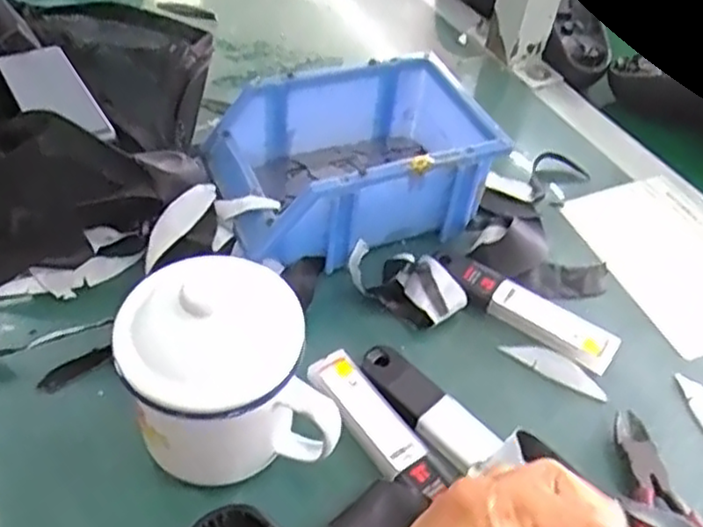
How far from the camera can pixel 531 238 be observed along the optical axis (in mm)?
481

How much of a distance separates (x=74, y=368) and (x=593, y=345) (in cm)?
30.7

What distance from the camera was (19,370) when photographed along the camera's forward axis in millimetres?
393

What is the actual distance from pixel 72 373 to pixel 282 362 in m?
0.15

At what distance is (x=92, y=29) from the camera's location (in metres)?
0.64

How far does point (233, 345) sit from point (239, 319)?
0.49 inches

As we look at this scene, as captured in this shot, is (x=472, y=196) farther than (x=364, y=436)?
Yes

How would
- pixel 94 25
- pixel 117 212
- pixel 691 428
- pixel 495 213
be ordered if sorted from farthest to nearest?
pixel 94 25
pixel 495 213
pixel 117 212
pixel 691 428

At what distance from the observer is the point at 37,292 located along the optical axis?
44.6 cm

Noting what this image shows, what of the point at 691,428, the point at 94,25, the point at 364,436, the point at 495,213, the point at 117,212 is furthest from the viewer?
the point at 94,25

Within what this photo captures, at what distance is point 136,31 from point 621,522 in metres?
0.56

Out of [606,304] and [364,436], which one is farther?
[606,304]

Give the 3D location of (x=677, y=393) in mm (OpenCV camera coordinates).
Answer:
(198, 79, 425)

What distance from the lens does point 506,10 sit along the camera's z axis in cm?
65.2

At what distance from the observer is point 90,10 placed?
643 millimetres

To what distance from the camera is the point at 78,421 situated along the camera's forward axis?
382mm

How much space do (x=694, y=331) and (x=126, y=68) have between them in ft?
1.57

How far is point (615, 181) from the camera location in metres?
0.56

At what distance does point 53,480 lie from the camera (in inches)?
14.55

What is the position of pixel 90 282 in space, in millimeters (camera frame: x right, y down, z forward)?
(-165, 12, 444)

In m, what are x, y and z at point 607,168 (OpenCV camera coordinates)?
(0.209, -0.078, 0.573)

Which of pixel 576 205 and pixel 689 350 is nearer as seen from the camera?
pixel 689 350

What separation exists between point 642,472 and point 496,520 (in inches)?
7.20
